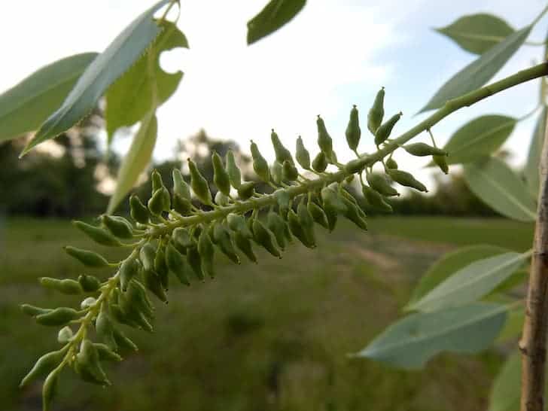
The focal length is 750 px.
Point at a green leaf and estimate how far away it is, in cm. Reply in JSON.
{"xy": [437, 334], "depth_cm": 14.0}
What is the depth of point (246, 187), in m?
0.084
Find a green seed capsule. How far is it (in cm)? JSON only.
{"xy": [206, 254], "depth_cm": 8.4}
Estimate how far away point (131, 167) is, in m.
0.109
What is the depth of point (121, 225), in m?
0.082
